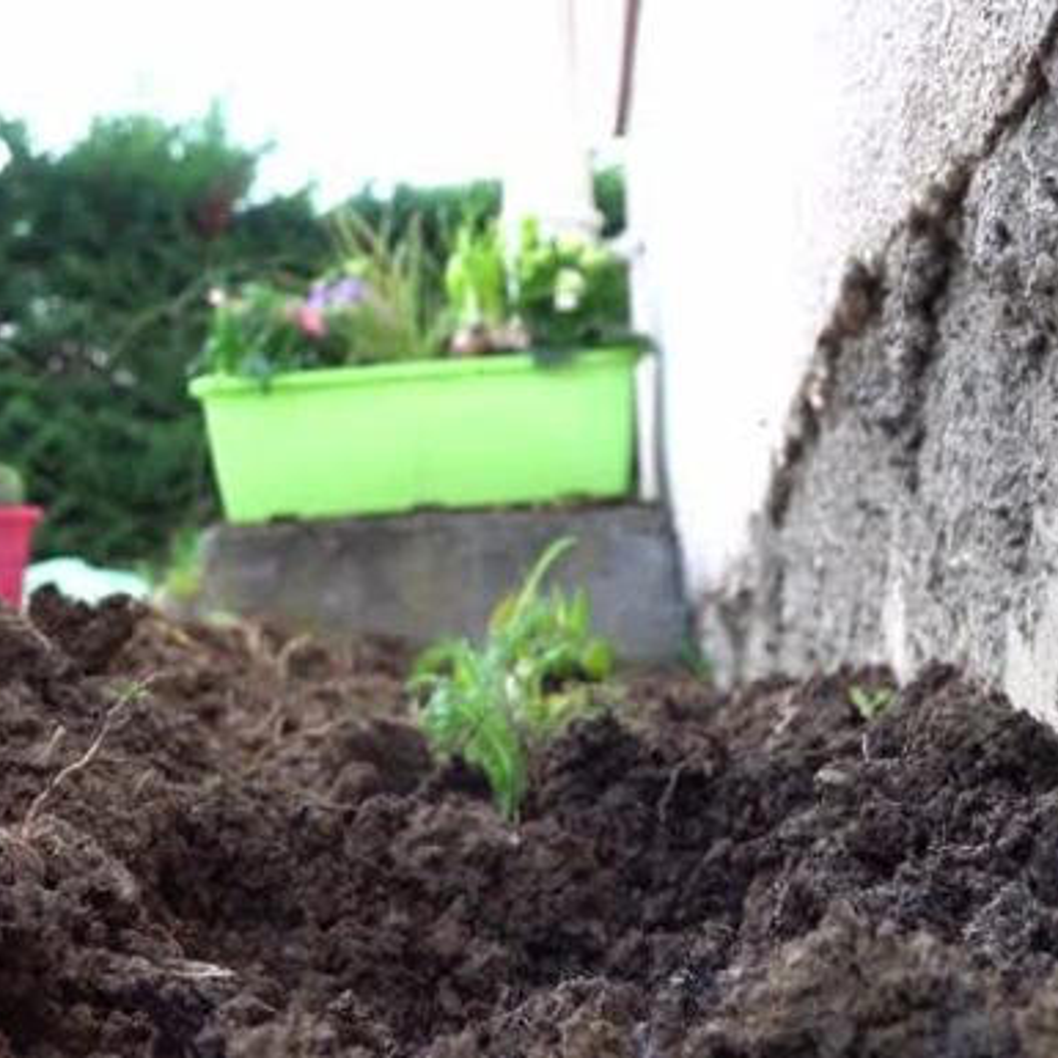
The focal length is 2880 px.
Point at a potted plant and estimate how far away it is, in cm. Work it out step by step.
Position in the image: (427, 377)
Edge pixels: (207, 410), (641, 350)
Span in pixels = √((641 − 207)² + (410 − 350)²) = 438 px
Real span ≈ 57.0 cm
Depth = focal length × real span / span in pixels = 2880 × 57.0 / 438 = 374.8 cm
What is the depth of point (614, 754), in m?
2.17
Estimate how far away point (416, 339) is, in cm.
385.0
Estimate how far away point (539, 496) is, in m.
3.73
